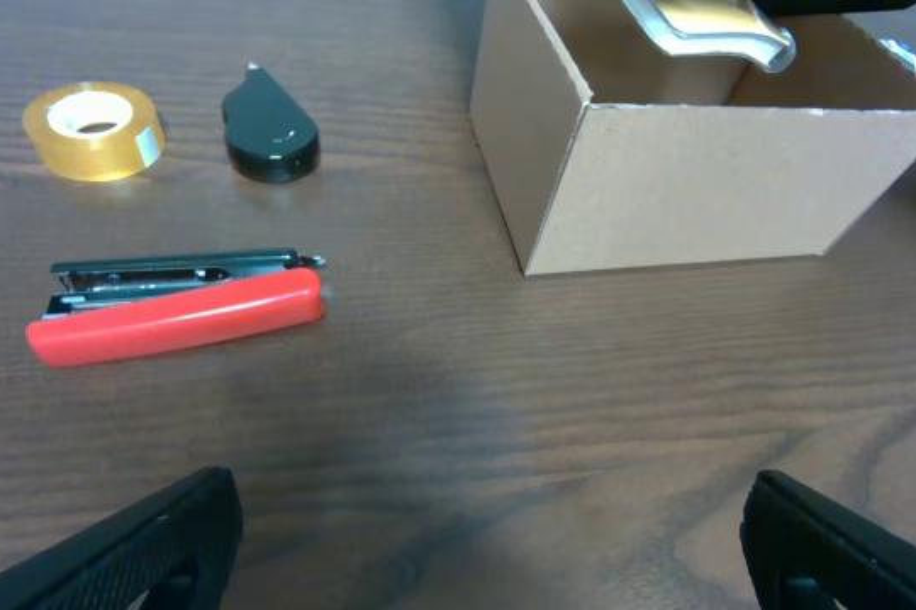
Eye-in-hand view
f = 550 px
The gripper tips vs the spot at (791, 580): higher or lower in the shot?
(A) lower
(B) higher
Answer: B
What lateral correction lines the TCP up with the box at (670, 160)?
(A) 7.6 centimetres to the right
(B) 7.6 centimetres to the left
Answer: A
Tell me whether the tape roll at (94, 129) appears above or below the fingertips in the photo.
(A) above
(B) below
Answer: A
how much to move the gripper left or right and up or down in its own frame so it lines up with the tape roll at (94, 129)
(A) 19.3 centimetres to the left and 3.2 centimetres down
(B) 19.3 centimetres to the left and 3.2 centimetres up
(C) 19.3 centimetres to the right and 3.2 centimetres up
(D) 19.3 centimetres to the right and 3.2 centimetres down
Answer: B
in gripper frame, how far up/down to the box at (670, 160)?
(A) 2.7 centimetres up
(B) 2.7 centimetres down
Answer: A
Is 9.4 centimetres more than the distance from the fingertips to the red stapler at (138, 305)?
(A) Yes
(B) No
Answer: B
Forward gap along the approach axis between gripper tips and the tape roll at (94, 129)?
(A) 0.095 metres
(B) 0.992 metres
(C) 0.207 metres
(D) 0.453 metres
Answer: C
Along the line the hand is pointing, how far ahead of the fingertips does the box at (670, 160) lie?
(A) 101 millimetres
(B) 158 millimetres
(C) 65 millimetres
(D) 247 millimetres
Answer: B
